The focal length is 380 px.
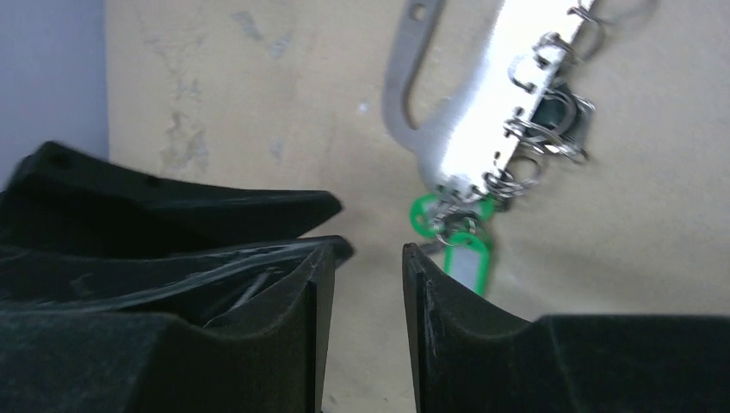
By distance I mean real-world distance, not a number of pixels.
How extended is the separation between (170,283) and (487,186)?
137 millimetres

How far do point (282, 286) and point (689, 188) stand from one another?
0.467 ft

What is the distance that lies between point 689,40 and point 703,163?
4.2 centimetres

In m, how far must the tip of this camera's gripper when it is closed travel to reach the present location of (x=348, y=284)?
0.100

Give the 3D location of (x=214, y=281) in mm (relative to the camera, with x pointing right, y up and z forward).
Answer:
(-58, -26, 138)

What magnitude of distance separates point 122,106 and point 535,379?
52.0cm

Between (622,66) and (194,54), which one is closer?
(622,66)

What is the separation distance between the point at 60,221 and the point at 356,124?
147 millimetres

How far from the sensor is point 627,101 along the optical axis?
138 mm

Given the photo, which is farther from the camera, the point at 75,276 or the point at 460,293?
the point at 75,276

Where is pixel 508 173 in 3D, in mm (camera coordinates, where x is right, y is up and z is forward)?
(62, 18, 169)

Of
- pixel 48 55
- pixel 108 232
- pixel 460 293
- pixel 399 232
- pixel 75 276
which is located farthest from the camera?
pixel 48 55

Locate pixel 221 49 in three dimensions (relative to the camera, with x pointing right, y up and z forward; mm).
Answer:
(-119, 129, 293)

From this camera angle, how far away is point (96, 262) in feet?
0.415

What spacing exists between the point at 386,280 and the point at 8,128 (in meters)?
0.494

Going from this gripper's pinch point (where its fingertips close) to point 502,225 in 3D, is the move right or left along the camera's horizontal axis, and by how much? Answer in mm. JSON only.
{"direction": "right", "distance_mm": 63}

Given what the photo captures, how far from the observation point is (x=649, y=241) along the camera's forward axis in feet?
0.461

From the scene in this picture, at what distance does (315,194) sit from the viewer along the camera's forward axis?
171mm

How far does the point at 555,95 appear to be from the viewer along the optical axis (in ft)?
0.495

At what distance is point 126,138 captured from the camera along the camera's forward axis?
43.8cm

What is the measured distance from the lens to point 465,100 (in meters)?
0.176

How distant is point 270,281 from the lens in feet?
0.492

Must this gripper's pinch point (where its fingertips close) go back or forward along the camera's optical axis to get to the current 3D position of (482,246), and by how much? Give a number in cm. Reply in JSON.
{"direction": "forward", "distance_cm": 2.6}

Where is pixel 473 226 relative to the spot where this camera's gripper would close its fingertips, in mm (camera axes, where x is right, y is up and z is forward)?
(51, 8, 30)

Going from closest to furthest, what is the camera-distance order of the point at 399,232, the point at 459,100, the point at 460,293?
the point at 460,293, the point at 459,100, the point at 399,232

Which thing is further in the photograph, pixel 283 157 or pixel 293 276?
pixel 283 157

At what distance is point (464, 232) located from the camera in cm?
18.1
